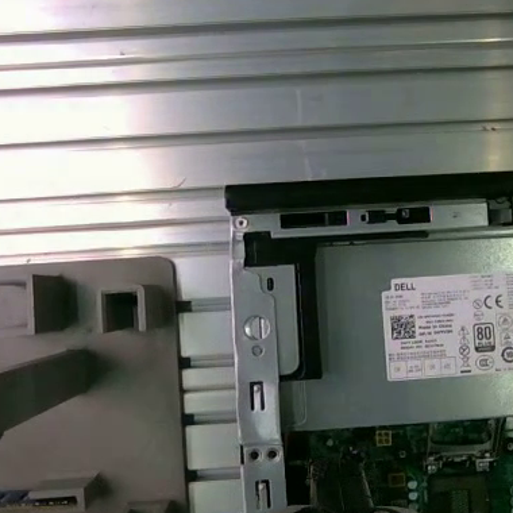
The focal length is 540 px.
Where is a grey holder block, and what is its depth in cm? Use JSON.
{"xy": [127, 307], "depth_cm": 35.8}
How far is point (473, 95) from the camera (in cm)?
39.0
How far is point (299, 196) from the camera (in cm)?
21.2
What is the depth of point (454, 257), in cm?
22.4
